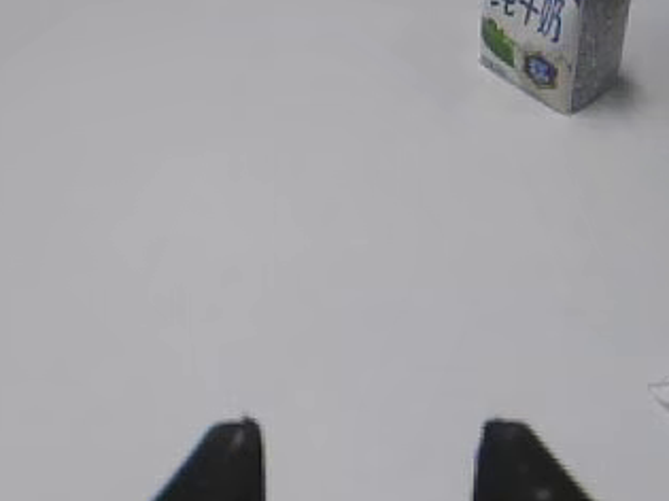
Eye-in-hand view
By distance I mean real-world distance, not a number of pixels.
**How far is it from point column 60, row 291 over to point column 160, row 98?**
That's roughly 126 mm.

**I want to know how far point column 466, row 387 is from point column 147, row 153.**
My estimate is 193 mm.

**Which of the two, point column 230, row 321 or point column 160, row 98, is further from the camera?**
Point column 160, row 98 is further away.

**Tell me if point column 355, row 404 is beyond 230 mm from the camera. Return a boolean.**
true

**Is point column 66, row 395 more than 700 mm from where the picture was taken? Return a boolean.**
false

